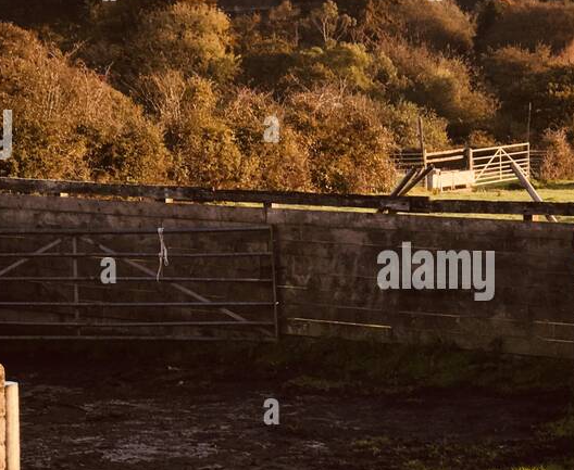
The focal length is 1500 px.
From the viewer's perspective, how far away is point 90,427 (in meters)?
14.4

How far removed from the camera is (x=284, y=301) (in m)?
17.7

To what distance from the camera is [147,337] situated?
1823 cm

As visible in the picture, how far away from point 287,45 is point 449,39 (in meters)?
12.8

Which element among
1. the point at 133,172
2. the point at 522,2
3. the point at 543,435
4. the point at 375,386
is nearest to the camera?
the point at 543,435

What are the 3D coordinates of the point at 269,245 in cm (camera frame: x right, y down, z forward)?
(-20, 13, 1766)

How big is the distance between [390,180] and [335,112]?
11.9 ft

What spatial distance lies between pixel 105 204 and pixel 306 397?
4.34 m

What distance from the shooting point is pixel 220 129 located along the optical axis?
31007mm

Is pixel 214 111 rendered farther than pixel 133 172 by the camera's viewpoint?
Yes

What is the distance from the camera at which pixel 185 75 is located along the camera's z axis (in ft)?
145

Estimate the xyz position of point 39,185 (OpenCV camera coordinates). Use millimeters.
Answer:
(-3219, -643, 20191)

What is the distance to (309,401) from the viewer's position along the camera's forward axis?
1539 cm

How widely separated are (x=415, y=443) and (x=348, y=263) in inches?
162

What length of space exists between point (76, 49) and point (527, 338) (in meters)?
29.6

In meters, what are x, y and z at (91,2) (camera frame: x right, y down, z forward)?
(-6.66, -7.98, 53.28)

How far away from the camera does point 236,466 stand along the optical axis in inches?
502

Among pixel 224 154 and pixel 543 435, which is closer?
pixel 543 435

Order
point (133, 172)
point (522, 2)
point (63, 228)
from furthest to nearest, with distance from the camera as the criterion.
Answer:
point (522, 2) → point (133, 172) → point (63, 228)

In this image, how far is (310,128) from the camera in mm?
33587

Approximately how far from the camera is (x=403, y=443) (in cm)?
1332

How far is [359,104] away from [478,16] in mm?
27408

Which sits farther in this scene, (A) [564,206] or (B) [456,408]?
(A) [564,206]
